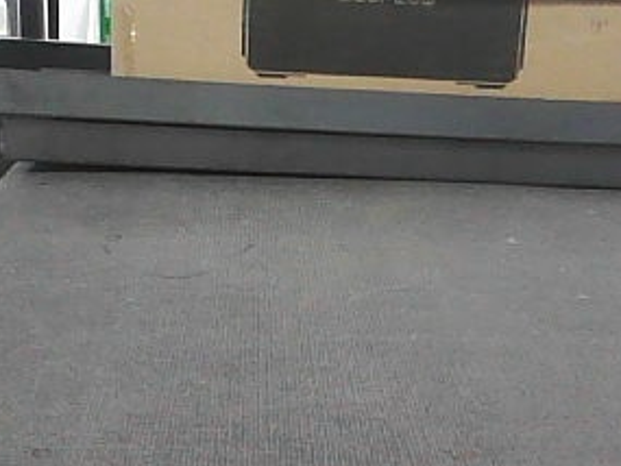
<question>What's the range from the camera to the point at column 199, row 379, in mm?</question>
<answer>531 millimeters.</answer>
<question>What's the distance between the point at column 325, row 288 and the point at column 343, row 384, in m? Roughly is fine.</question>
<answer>0.14 meters.</answer>
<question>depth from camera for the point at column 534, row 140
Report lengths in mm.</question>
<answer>926 millimeters.</answer>
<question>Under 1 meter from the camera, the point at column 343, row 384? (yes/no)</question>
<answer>Yes.</answer>
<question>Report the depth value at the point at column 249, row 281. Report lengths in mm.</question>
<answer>672 millimeters.</answer>
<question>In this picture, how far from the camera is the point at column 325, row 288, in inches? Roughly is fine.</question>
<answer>26 inches.</answer>
